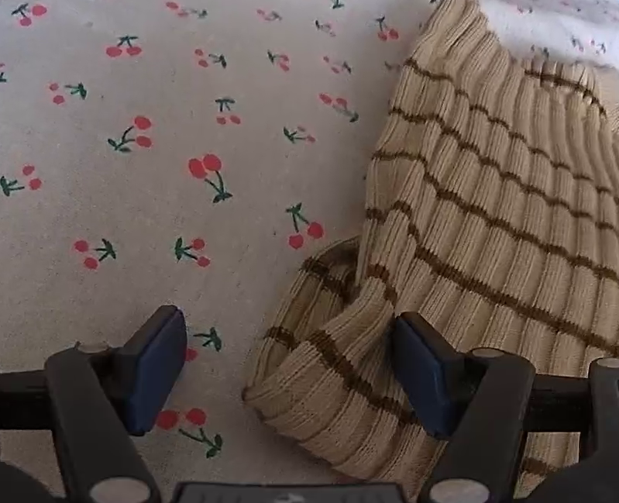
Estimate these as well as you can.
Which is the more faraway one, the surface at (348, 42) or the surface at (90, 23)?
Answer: The surface at (348, 42).
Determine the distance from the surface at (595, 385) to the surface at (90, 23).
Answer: 21.4cm.
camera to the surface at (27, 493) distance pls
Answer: 5.8cm.
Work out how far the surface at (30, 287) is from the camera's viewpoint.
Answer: 14.5cm.
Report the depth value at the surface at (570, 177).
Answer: 23.0cm.
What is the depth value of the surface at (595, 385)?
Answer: 8.7cm.
